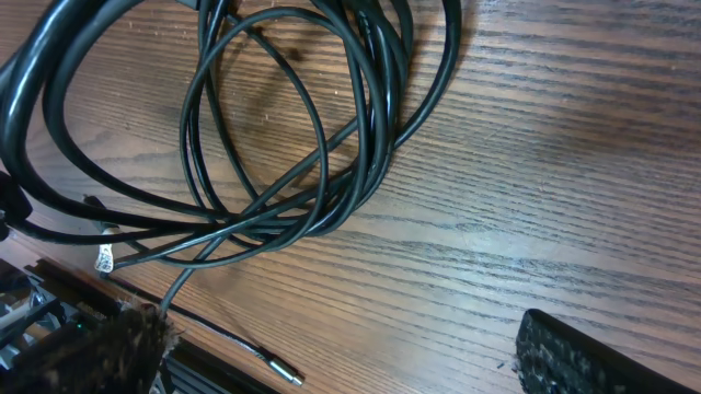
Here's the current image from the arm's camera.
Can you tell how far the counter at (570, 164) is from the camera?
12 cm.
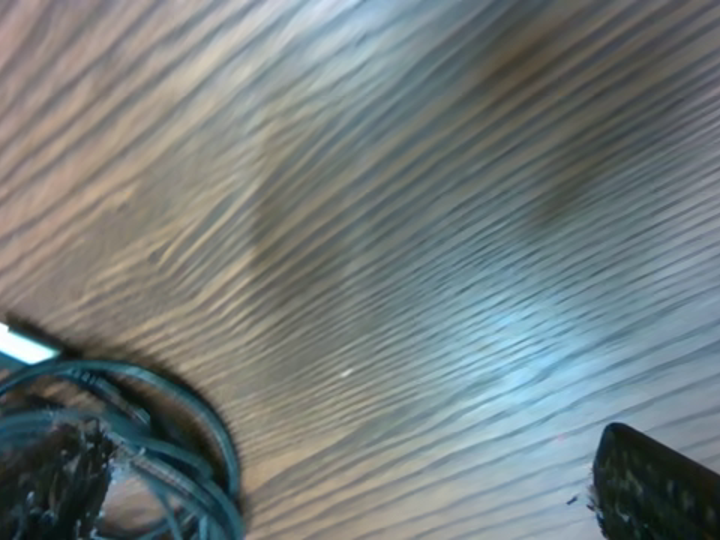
Can you tell how far the coil at (171, 405) is from the camera?
19 cm.
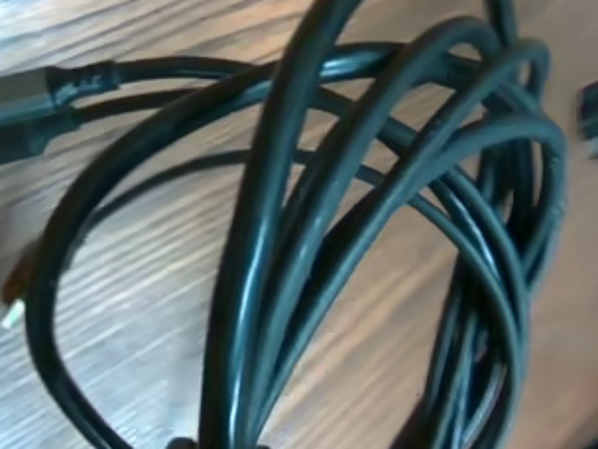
Can you tell how far the surface at (6, 251) is from the camera?
19 cm.
